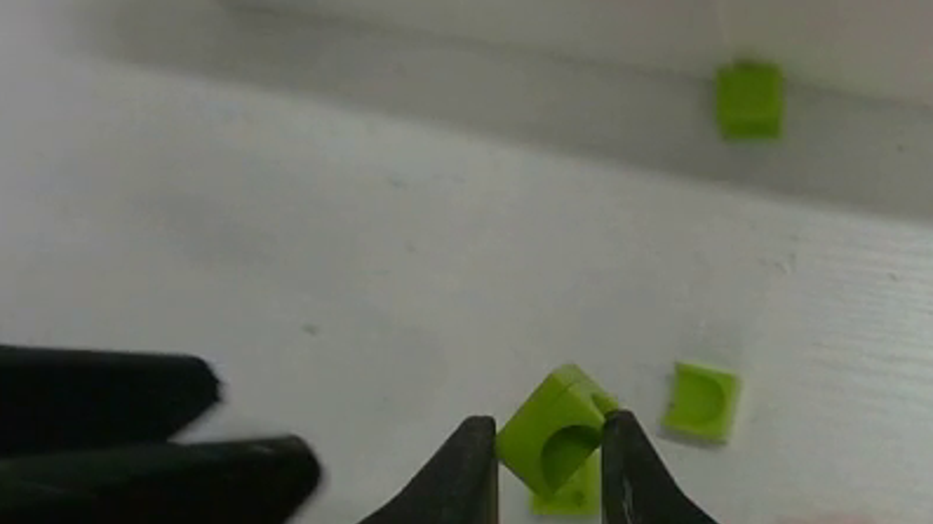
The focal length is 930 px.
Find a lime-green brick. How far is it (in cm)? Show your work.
Position in the image: (750, 85)
Opposite edges: (750, 62), (750, 137)
Apparent size = 137 - 62 = 75 px
Real size ~ 1.9 cm
Distance from the camera = focal length * real size / apparent size = 930 * 1.9 / 75 = 23.6 cm
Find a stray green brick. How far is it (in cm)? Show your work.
Position in the image: (703, 402)
Opposite edges: (695, 435), (710, 368)
Apparent size = sqrt((710 - 695)**2 + (435 - 368)**2) = 69 px
Real size ~ 1.7 cm
Distance from the camera = focal length * real size / apparent size = 930 * 1.7 / 69 = 22.9 cm
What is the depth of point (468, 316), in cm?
25.6
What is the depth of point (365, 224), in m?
0.271
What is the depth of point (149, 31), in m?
0.309
